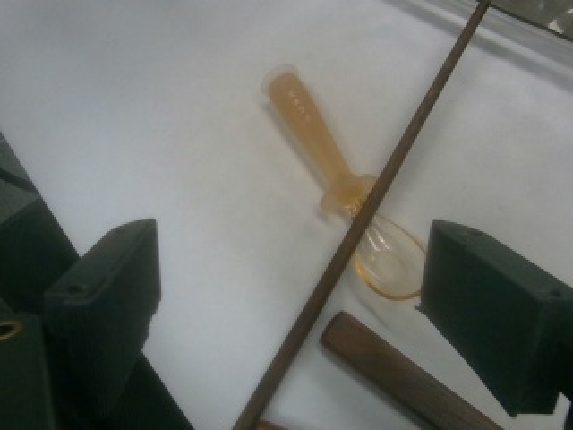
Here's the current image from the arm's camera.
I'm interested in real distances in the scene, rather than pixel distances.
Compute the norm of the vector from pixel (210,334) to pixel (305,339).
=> 0.04 meters.
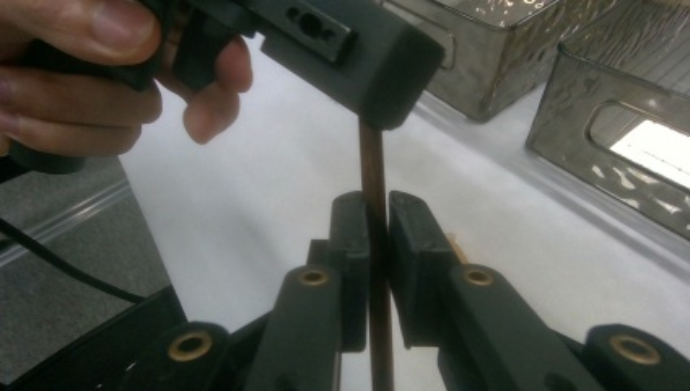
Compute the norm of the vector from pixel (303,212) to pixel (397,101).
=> 0.16 meters.
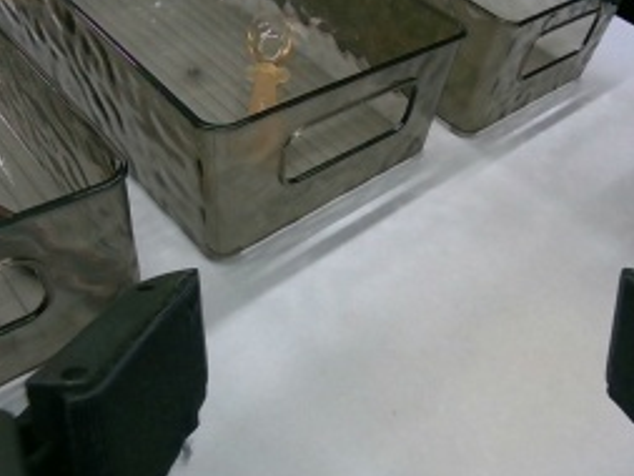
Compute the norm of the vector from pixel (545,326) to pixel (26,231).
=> 0.21 meters.
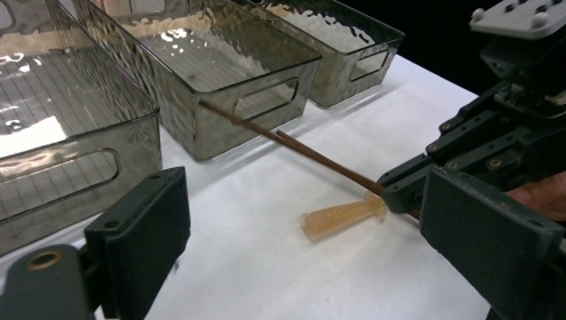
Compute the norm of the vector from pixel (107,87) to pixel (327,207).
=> 0.23 meters.
